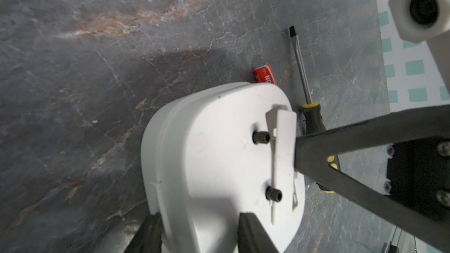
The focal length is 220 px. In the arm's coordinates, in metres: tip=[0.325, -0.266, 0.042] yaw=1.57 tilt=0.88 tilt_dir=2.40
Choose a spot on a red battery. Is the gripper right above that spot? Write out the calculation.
Red battery: pixel (264, 74)
Spot straight below the gripper: (196, 227)
Error right in the image ~ 0.081 m
Error up in the image ~ 0.082 m
Image right, in the arm's axes = (cos(yaw), sin(yaw)) = (cos(1.57), sin(1.57)) = (0.001, 1.000)
Image up, in the arm's axes = (-sin(yaw), cos(yaw)) = (-1.000, 0.001)
Move = error right * image right + error up * image up = 0.081 * (0.001, 1.000) + 0.082 * (-1.000, 0.001) = (-0.082, 0.081) m
Target = tip + move = (0.325, -0.266) + (-0.082, 0.081) = (0.243, -0.185) m
Distance to move = sqrt((-0.082)**2 + 0.081**2) = 0.115 m
Lined up (within 0.02 m)? 0.115 >= 0.02, so no
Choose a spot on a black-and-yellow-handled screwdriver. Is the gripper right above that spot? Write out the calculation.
Black-and-yellow-handled screwdriver: pixel (301, 68)
Spot straight below the gripper: (196, 227)
Error right in the image ~ 0.149 m
Error up in the image ~ 0.100 m
Image right, in the arm's axes = (cos(yaw), sin(yaw)) = (cos(1.57), sin(1.57)) = (0.001, 1.000)
Image up, in the arm's axes = (-sin(yaw), cos(yaw)) = (-1.000, 0.001)
Move = error right * image right + error up * image up = 0.149 * (0.001, 1.000) + 0.100 * (-1.000, 0.001) = (-0.100, 0.149) m
Target = tip + move = (0.325, -0.266) + (-0.100, 0.149) = (0.225, -0.117) m
Distance to move = sqrt((-0.100)**2 + 0.149**2) = 0.179 m
Lined up (within 0.02 m)? 0.179 >= 0.02, so no
